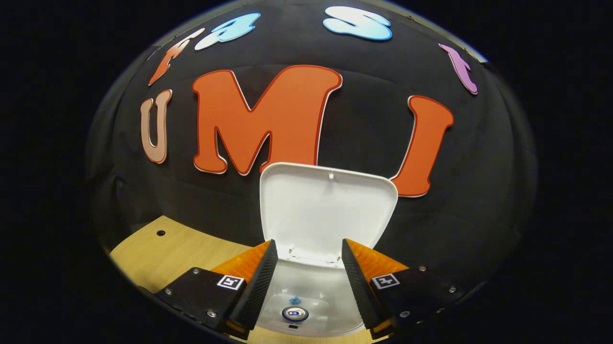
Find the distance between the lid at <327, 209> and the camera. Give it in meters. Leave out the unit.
0.195
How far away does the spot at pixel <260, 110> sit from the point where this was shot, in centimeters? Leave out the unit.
26.0
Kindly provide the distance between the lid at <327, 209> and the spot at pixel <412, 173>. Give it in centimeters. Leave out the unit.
25.1
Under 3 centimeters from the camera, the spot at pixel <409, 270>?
Nope.
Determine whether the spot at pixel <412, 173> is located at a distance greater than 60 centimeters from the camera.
Nope.
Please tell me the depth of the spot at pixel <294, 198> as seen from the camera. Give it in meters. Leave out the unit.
0.198
